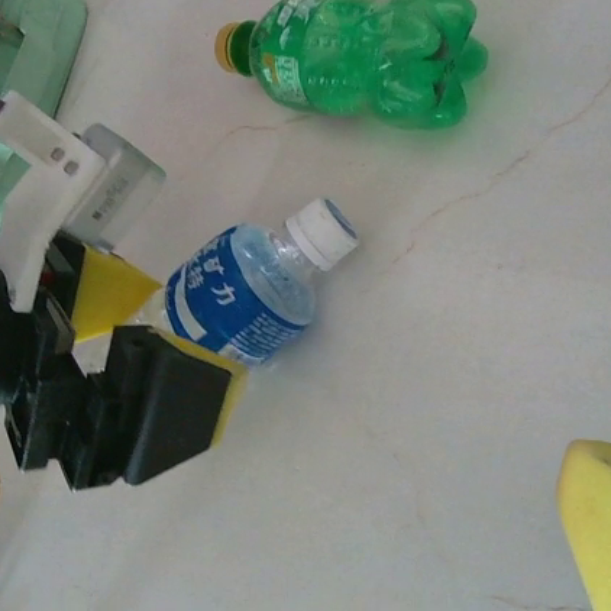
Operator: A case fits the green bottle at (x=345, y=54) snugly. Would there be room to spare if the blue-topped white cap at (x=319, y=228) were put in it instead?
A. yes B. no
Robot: A
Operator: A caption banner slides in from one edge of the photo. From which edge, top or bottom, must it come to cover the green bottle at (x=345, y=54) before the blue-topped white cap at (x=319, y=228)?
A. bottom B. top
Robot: B
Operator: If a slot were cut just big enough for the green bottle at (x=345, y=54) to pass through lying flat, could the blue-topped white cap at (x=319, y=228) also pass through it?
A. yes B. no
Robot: A
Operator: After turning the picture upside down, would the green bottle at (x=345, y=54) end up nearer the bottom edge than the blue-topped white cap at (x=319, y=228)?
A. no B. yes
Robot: B
